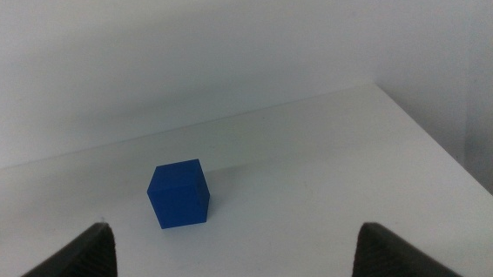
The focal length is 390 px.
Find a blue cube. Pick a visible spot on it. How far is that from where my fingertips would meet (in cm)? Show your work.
Where the fingertips would meet: pixel (236, 252), depth ≈ 11.9 cm
Blue cube: pixel (178, 193), depth ≈ 39.9 cm
Forward = object depth - fingertip depth = 39.9 - 11.9 = 28.0 cm
Right of the fingertips ≈ -4.3 cm
Down from the fingertips ≈ 1.6 cm
Distance = √(forward² + right² + down²) = √(28.0² + (-4.3)² + 1.6²) = 28.4 cm
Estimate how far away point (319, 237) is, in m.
0.37
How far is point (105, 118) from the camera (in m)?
0.66
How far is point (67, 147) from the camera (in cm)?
68.8
